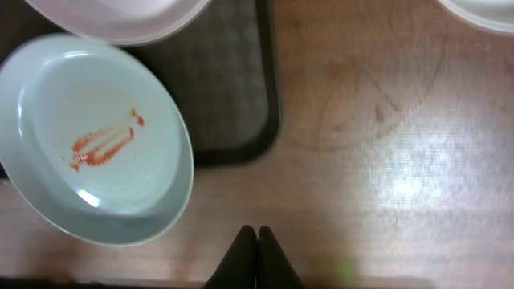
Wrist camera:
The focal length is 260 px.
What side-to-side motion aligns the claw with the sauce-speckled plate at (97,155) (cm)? left: 15.3 cm
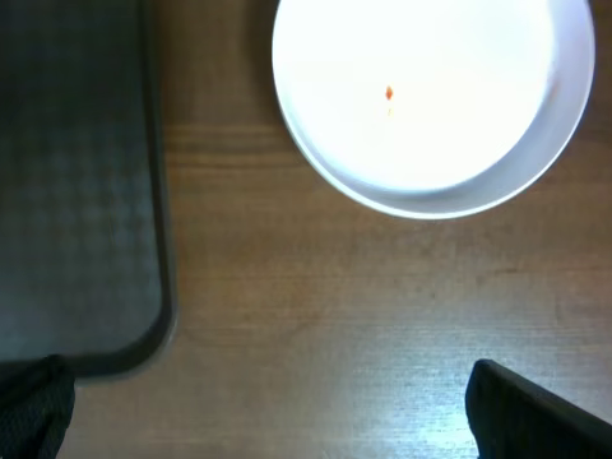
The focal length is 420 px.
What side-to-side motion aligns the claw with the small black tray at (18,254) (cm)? left: 16.5 cm
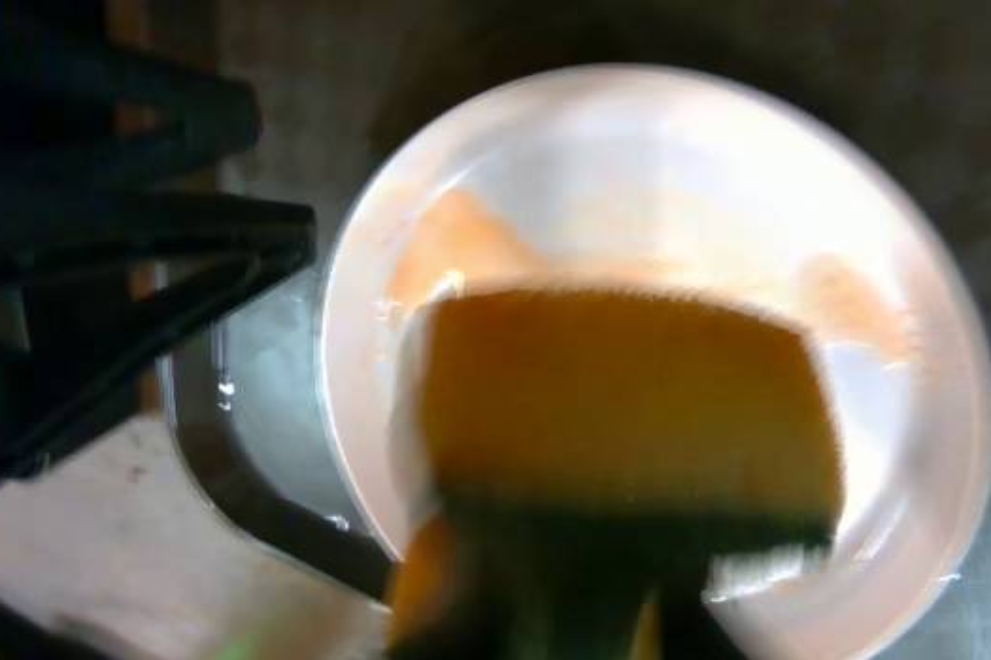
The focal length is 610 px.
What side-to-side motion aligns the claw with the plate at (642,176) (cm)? right: 1.9 cm
